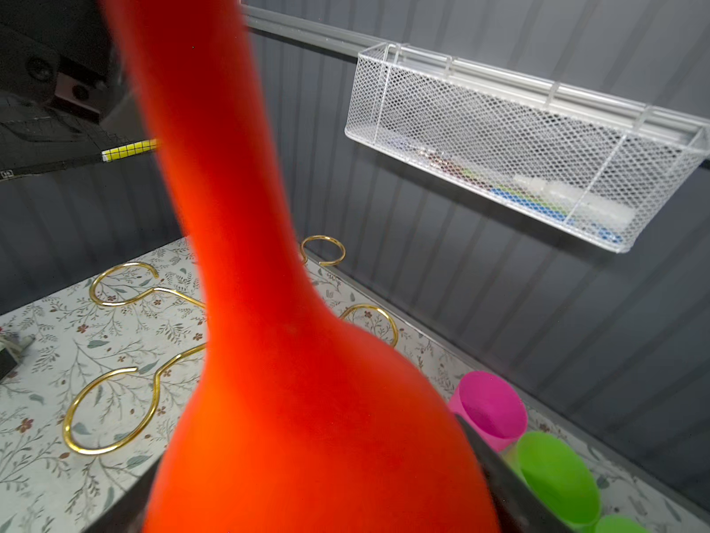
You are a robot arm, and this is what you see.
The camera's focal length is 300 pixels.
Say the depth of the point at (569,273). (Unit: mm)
Seen from the camera, the point at (569,273) lies at a depth of 505mm.

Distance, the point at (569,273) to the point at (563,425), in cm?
Measured in 3D, the distance from the point at (569,273) to the point at (563,425) is 27.5cm.

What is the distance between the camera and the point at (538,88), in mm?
The camera is separated from the point at (538,88) by 406mm.

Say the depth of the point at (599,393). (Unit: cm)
The camera is separated from the point at (599,393) by 56.1cm.

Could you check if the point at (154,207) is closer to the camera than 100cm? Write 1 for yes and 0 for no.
1

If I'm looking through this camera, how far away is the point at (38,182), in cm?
The point at (38,182) appears at a camera distance of 50.8cm.

